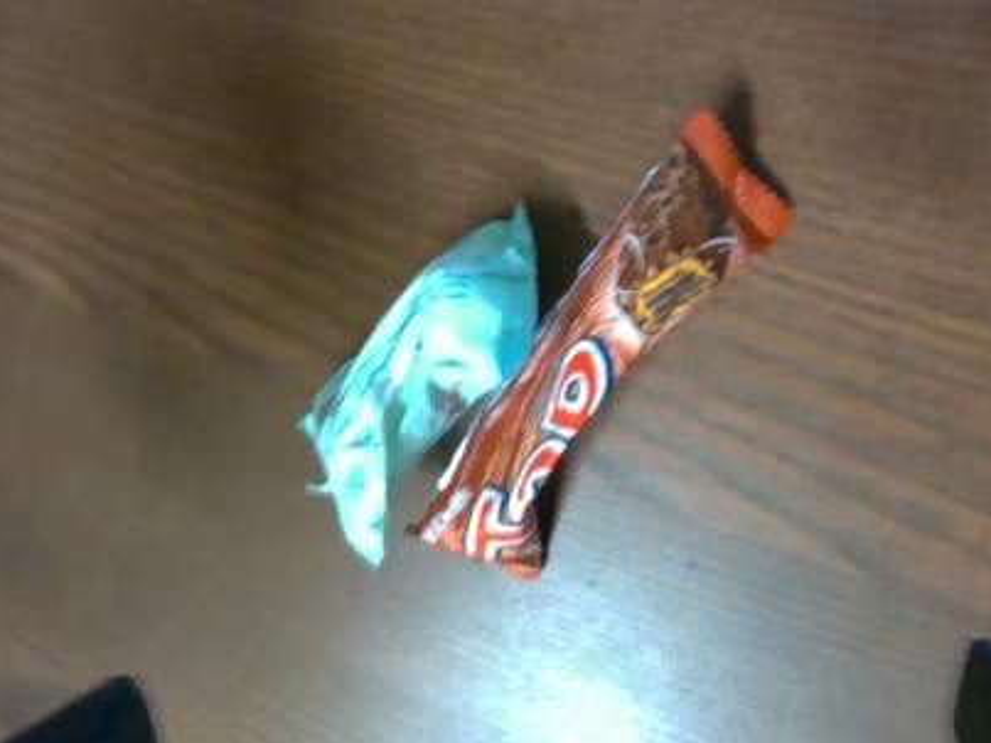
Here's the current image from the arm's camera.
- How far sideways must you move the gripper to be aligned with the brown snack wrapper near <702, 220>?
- Maybe 5.1 centimeters right.
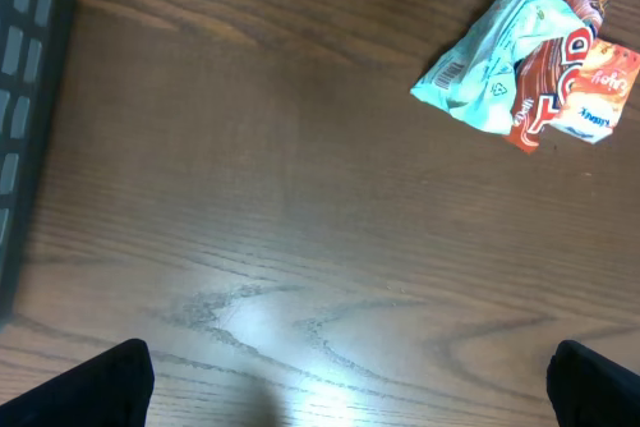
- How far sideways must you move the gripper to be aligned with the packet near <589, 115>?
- Maybe 18.3 centimeters right.
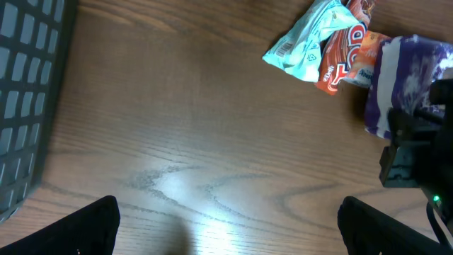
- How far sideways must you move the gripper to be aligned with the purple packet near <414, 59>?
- Maybe 23.1 centimeters right.
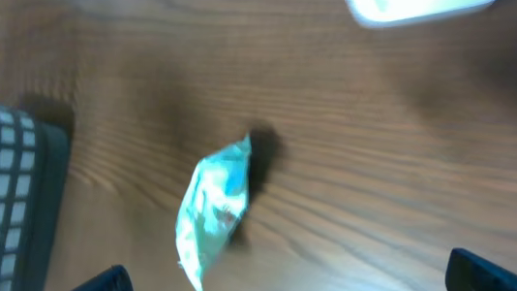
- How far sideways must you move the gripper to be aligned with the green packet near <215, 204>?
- Maybe 5.0 centimeters left.
